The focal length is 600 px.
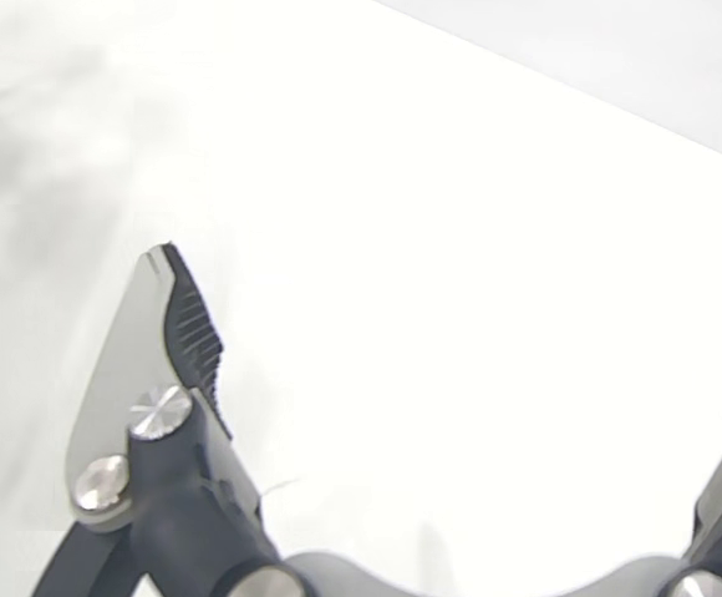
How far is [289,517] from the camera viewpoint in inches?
12.22

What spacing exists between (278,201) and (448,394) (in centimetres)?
17.8

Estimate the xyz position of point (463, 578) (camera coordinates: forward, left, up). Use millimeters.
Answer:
(270, -43, -120)

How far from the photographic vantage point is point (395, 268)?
35.2 centimetres

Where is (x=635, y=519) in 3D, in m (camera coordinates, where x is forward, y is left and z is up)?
(0.252, -0.116, -0.098)

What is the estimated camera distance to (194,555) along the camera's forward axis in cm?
7.8

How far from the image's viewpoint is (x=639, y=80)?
1.109 metres

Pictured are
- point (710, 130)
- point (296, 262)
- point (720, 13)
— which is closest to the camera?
point (296, 262)

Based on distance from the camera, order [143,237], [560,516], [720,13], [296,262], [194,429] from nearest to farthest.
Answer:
[194,429], [560,516], [296,262], [143,237], [720,13]

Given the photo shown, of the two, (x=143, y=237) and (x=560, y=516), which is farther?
(x=143, y=237)

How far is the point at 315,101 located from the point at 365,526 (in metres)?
0.288

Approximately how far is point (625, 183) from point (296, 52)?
283 mm

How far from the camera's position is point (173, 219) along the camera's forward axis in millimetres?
426

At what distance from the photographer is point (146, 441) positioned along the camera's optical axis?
0.304 ft

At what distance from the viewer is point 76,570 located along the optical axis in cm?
9.2

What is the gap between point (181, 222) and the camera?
423 millimetres

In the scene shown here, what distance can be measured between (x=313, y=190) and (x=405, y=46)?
139mm

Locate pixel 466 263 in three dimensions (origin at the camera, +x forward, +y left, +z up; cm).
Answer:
(33.8, -5.7, 2.0)

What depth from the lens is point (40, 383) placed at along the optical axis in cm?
39.8

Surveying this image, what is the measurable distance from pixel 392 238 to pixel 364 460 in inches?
4.96

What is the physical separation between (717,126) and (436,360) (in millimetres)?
994

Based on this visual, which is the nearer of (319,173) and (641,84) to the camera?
(319,173)

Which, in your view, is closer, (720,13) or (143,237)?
(143,237)
